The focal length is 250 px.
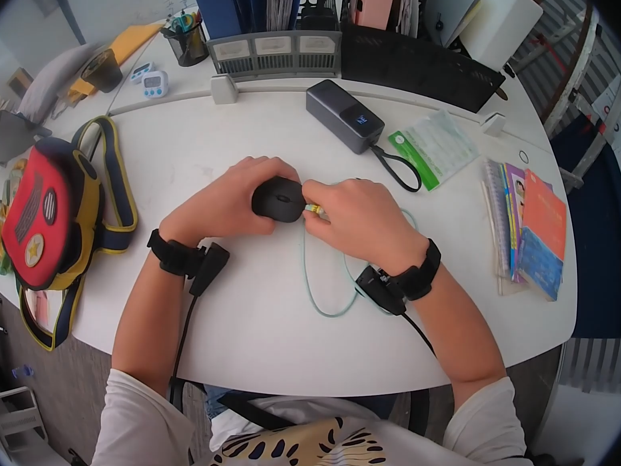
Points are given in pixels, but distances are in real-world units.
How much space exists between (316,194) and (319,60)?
1.008 feet

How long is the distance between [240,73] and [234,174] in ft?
0.876

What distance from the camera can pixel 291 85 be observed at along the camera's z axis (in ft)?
1.333

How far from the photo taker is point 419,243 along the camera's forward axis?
0.240m

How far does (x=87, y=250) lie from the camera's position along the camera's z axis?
26.5cm

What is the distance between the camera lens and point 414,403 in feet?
1.354

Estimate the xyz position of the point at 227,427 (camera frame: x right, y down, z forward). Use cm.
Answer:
(-16.0, 38.9, 35.5)

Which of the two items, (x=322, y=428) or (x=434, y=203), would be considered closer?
(x=322, y=428)

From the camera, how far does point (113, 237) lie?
303 millimetres

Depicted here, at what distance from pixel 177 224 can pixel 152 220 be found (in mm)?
129

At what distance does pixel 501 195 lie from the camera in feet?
1.126

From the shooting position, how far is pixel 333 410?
0.368m

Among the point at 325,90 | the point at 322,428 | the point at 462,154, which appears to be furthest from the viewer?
the point at 462,154

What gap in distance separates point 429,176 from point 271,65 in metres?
0.346

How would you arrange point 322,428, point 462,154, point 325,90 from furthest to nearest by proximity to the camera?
point 462,154, point 325,90, point 322,428

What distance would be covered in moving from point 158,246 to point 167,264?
24 mm

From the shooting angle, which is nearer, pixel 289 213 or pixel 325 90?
pixel 289 213

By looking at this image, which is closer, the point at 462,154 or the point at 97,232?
the point at 97,232

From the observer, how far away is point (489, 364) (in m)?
0.227

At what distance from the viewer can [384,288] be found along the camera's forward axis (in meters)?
0.269

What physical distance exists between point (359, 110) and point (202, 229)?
282 millimetres

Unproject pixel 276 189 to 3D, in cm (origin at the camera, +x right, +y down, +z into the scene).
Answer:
(-4.3, -5.4, 30.2)

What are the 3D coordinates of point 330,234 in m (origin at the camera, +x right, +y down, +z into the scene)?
(0.022, 0.002, 0.266)
